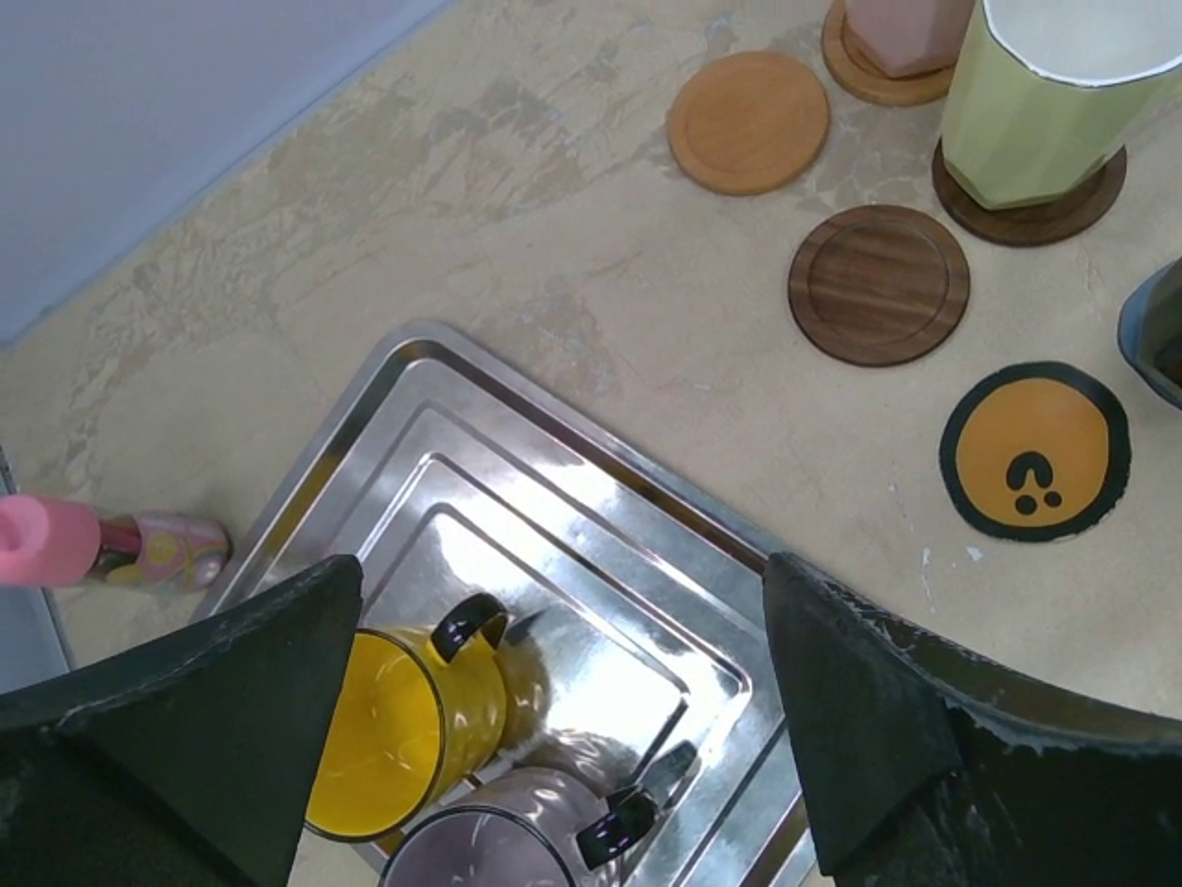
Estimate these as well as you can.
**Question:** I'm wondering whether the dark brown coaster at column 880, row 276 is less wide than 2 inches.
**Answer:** no

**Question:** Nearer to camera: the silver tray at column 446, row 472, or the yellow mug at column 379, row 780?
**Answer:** yellow mug

